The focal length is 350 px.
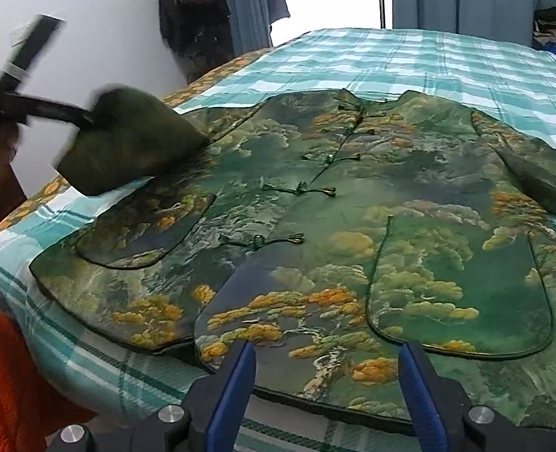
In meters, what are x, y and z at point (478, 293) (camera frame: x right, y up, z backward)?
(0.141, -0.047, -0.214)

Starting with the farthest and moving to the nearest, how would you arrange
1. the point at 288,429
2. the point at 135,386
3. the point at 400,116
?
the point at 400,116, the point at 135,386, the point at 288,429

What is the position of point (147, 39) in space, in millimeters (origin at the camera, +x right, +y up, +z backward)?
(-998, 1369, -2172)

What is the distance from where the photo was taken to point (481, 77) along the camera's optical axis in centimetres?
81.3

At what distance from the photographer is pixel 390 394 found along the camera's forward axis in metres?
0.168

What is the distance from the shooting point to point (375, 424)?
165 millimetres

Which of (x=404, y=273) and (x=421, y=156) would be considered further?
(x=421, y=156)

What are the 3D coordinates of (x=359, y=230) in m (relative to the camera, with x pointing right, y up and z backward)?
(0.072, -0.003, -0.300)

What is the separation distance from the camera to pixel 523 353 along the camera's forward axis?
165 millimetres

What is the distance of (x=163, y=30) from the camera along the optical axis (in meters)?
2.255

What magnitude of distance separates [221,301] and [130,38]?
8.079ft

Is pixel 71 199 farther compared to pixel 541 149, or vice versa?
pixel 71 199

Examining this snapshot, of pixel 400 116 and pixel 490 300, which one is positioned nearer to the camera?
pixel 490 300

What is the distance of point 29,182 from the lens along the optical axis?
59.97 inches

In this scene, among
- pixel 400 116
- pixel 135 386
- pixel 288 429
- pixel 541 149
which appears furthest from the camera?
pixel 400 116

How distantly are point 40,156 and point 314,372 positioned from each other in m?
1.987

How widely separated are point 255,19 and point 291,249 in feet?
9.166

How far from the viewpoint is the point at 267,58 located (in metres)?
1.158

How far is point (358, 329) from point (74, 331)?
26.9cm

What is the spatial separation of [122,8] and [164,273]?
2399 mm

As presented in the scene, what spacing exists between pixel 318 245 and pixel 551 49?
7.920 ft

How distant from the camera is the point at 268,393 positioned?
182 millimetres

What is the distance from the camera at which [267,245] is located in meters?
0.291
